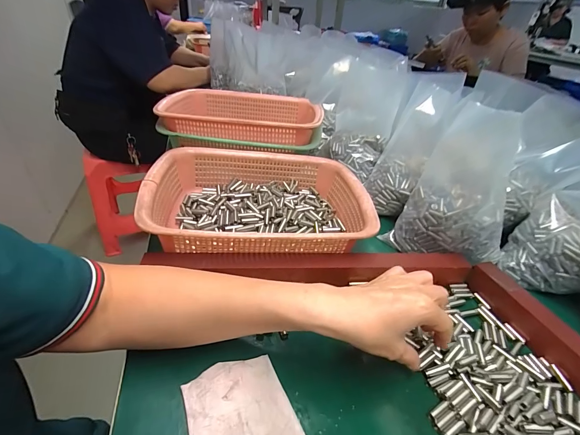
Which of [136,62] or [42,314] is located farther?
[136,62]

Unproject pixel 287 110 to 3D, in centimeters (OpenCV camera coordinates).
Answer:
(-0.7, -24.4, 67.9)

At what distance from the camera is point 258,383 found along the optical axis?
0.271 meters

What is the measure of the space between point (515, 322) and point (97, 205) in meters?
1.469

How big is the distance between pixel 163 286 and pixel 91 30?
1000 millimetres

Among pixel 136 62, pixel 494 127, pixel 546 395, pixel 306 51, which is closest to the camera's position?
pixel 546 395

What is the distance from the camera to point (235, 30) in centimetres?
70.4

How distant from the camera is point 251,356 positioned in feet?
0.950

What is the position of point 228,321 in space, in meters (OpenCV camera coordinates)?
(-0.051, 0.086, 0.247)

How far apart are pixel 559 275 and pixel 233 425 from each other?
41.7cm

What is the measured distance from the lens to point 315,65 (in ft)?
2.468

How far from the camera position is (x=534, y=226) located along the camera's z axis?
403mm

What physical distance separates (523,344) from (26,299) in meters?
0.454

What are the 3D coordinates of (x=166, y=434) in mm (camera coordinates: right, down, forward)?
(-97, 170, 234)

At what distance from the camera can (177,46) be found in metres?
1.264

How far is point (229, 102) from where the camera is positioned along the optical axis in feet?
2.201

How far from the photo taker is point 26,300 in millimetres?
181

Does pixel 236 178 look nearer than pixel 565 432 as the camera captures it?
No

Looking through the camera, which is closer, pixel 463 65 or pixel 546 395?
pixel 546 395

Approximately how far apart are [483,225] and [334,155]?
27.5 centimetres

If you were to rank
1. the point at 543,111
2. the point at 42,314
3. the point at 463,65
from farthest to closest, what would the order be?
the point at 463,65 → the point at 543,111 → the point at 42,314

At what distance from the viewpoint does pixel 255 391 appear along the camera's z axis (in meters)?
0.265

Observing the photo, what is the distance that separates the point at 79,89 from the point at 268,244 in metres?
1.088
